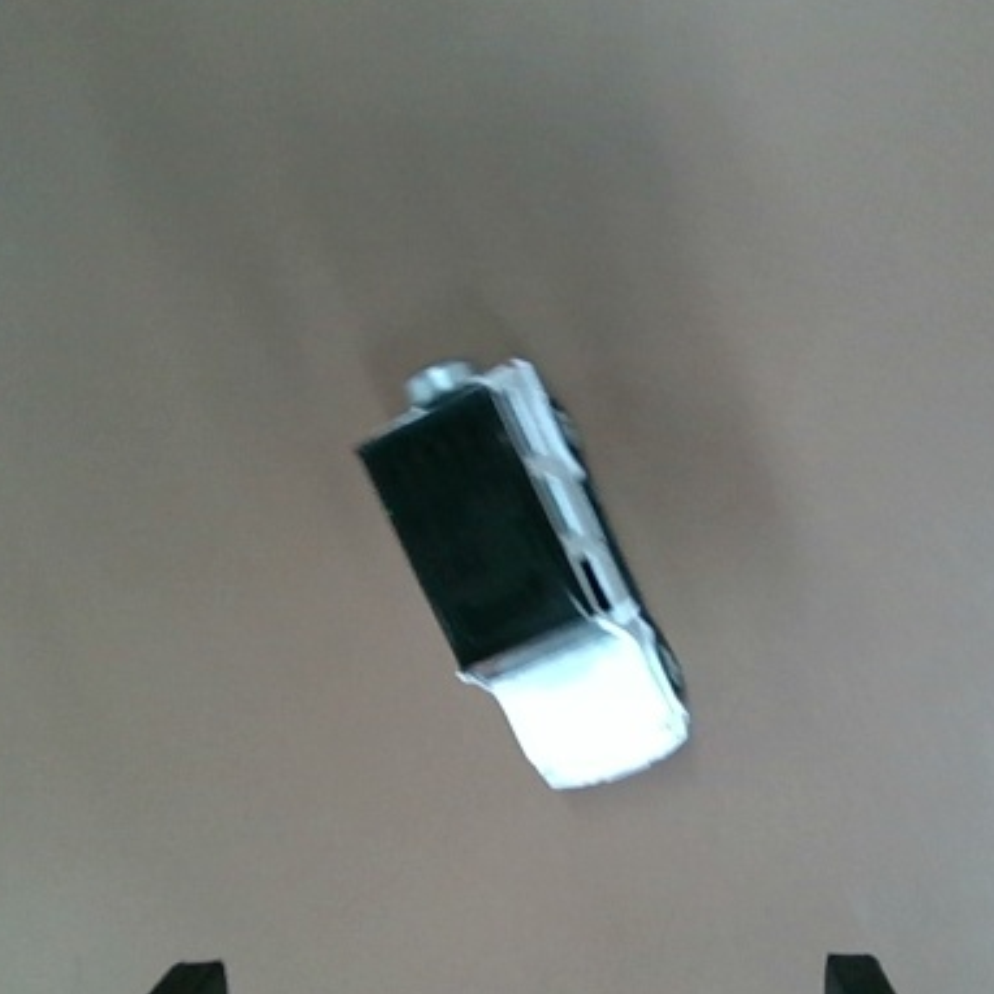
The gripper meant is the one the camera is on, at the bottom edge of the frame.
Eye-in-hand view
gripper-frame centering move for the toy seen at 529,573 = Left: 0.3 inches and up: 2.3 inches.
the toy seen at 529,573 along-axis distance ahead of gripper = 4.6 inches.
